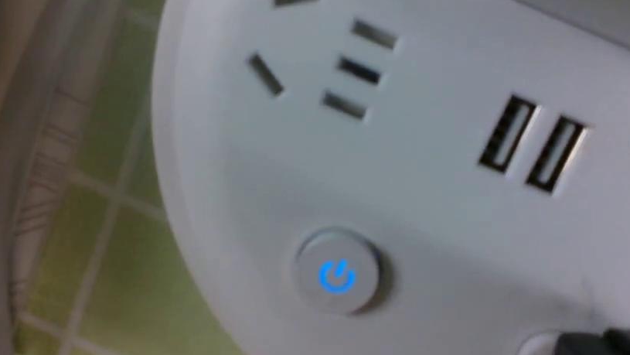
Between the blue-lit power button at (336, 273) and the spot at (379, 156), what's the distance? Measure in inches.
roughly 0.9 in

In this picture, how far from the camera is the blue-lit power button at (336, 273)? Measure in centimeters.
roughly 12.4 cm

